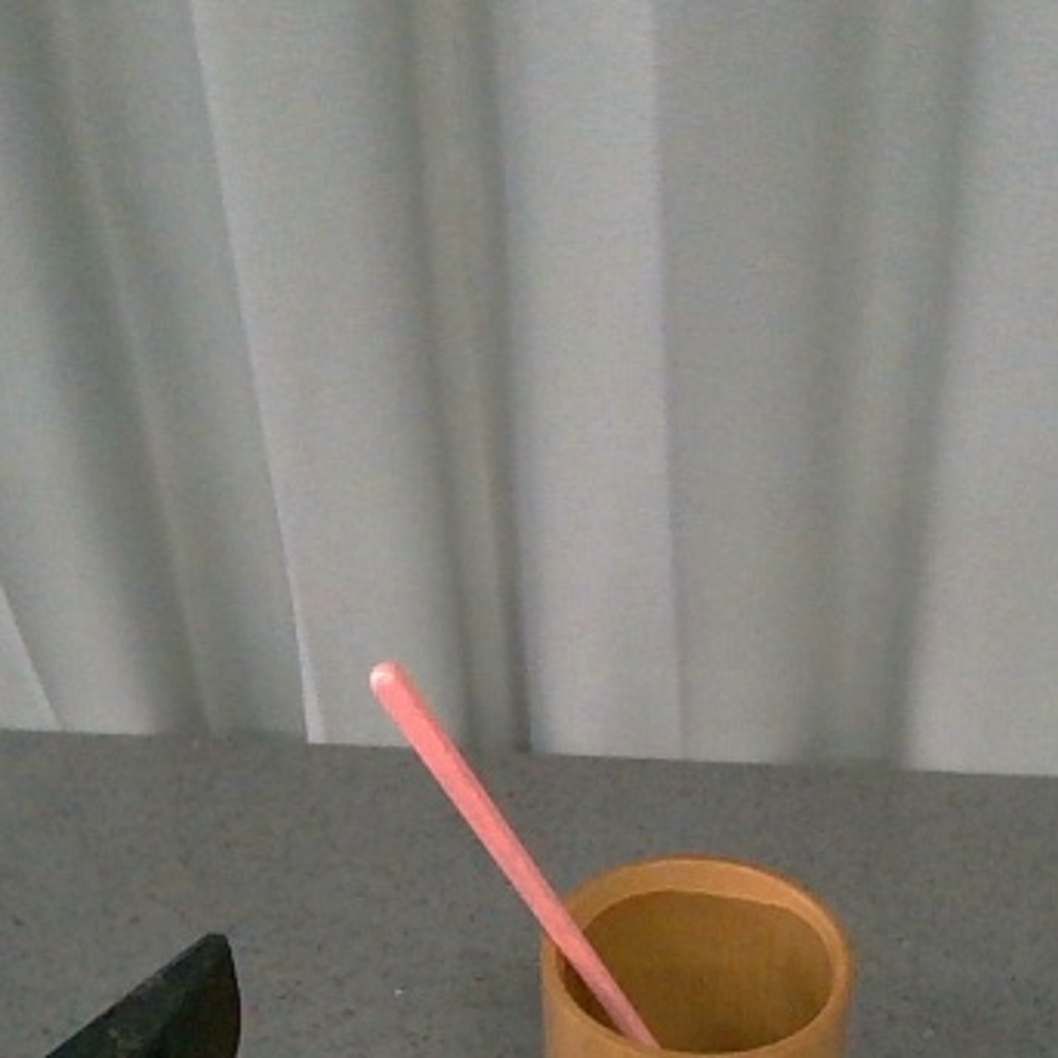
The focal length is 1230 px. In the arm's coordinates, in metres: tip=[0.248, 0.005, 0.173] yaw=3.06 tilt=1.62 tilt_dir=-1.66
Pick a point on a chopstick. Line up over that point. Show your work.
Chopstick: pixel (507, 852)
Where the gripper would land: below the picture
Error right in the picture: about -0.039 m
Error up in the picture: about 0.177 m
Picture right, in the arm's axes = (cos(yaw), sin(yaw)) = (cos(3.06), sin(3.06)) = (-0.997, 0.082)
Picture up, in the arm's axes = (-sin(yaw), cos(yaw)) = (-0.082, -0.997)
Move = error right * picture right + error up * picture up = -0.039 * (-0.997, 0.082) + 0.177 * (-0.082, -0.997) = (0.024, -0.180) m
Goal = tip + move = (0.248, 0.005) + (0.024, -0.180) = (0.272, -0.175) m
Length of the move = sqrt(0.024^2 + (-0.180)^2) = 0.182 m
Lined up to begin with (within 0.02 m)? 0.182 >= 0.02, so no
